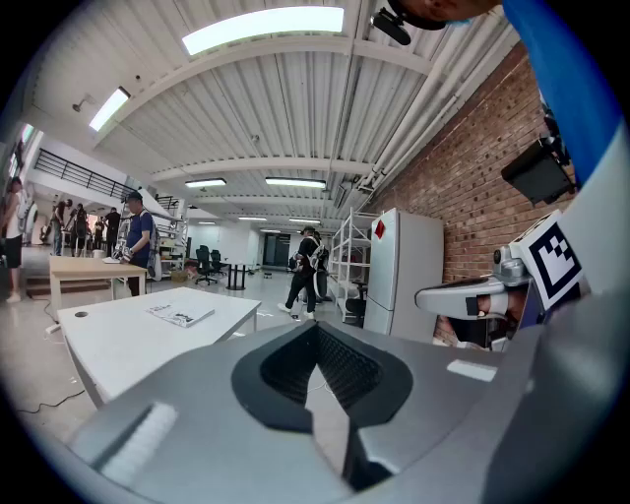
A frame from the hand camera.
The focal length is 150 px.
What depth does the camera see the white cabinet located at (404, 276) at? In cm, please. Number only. 110
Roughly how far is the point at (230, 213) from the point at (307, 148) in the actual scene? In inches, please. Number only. 147
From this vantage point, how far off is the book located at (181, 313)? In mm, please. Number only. 465
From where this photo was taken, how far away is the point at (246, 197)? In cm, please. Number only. 437
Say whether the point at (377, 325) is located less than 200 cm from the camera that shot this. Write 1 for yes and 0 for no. 1
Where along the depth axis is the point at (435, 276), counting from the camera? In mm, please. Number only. 1099
